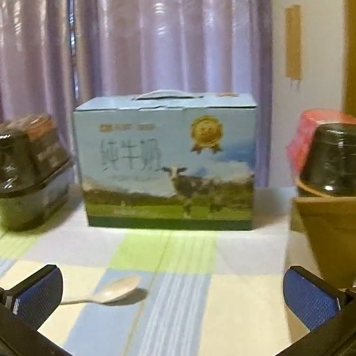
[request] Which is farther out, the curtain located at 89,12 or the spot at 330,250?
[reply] Probably the curtain located at 89,12.
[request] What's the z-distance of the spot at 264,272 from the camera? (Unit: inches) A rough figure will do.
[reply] It's about 18 in away.
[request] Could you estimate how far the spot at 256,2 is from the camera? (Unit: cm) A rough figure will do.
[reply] Somewhere near 128 cm.
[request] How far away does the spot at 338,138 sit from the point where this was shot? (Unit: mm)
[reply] Somewhere near 453 mm.
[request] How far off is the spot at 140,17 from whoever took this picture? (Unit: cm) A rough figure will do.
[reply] The depth is 137 cm.
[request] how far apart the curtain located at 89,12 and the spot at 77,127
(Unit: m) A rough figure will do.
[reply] Close to 1.05 m.
